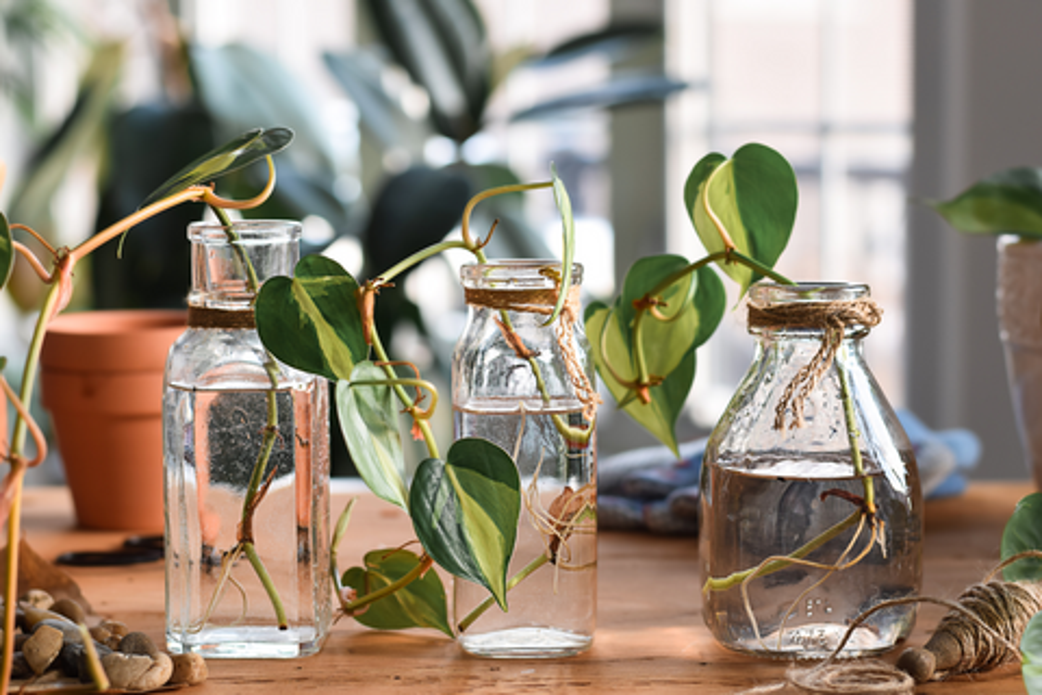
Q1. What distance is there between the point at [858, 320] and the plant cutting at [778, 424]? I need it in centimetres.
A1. Approx. 4.5 centimeters.

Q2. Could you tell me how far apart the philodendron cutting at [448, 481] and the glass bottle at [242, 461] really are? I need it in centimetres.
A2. Approx. 8.4 centimeters.

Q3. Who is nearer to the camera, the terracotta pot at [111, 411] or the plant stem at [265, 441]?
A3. The plant stem.

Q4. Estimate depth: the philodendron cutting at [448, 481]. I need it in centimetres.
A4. Approx. 52.1 centimeters.

